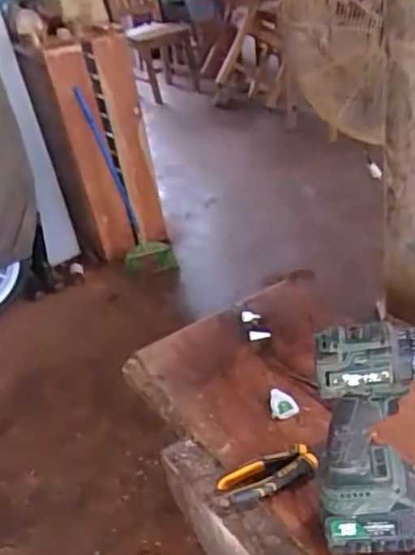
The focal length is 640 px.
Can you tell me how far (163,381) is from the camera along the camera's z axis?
1.003 meters

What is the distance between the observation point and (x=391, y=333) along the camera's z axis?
0.549 metres

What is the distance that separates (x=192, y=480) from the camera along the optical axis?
80.7 centimetres

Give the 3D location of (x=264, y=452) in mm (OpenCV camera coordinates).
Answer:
(74, 231, 809)

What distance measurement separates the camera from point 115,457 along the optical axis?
6.491 feet

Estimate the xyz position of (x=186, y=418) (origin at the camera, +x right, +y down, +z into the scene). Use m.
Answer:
(-0.031, 0.208, 0.915)

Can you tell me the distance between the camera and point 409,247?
110.6cm

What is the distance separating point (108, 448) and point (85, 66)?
1530mm

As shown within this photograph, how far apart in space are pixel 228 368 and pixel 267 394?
0.129 meters

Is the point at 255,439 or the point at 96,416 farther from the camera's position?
the point at 96,416

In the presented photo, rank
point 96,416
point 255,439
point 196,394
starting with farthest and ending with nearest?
point 96,416 > point 196,394 > point 255,439

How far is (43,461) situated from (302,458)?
4.733ft

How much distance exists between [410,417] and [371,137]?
959mm

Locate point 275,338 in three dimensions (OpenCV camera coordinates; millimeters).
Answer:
(114, 105, 1050)

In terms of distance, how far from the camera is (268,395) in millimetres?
899

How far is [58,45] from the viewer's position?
9.073 feet

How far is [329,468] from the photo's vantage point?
0.616 metres

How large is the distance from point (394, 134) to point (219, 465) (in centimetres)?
57.6

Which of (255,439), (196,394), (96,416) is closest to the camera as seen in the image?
(255,439)

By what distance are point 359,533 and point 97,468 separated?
1451 mm

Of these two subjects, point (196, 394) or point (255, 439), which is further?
point (196, 394)

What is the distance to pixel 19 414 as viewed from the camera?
7.189 feet
